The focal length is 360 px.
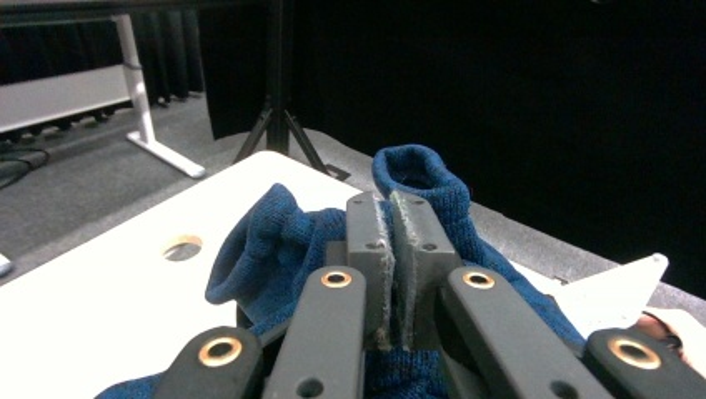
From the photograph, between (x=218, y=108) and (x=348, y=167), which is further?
(x=348, y=167)

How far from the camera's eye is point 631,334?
0.190ft

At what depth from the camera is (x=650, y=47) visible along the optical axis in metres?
0.848

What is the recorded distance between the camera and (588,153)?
3.324 ft

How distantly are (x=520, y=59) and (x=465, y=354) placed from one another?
112.2 centimetres

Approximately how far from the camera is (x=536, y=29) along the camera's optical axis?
0.952 meters

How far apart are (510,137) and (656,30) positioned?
1.331ft

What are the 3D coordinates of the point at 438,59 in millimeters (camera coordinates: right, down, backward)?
(274, -439, -1128)

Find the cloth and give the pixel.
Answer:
(275, 241)

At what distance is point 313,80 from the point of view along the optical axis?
4.777 feet

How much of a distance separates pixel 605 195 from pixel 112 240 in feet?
3.902

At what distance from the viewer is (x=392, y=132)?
133.9 cm

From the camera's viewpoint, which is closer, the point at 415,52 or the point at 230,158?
the point at 415,52

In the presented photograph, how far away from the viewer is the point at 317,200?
0.537 metres

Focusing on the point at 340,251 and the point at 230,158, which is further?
the point at 230,158

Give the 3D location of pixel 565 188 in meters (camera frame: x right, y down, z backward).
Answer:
(0.648, -0.030, -1.086)

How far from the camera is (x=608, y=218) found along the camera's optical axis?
105.8cm

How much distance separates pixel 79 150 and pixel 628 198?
2.134 meters
